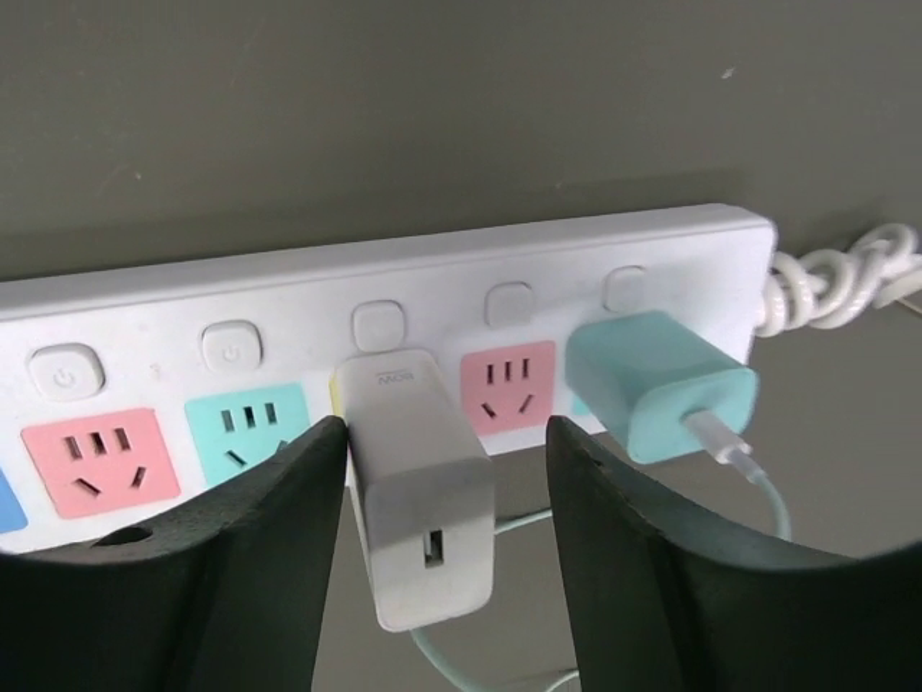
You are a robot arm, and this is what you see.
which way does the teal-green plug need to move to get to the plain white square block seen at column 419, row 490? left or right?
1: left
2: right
1: left
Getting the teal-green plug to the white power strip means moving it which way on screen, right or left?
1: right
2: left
2: left
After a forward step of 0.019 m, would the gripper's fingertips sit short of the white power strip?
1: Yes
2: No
1: Yes
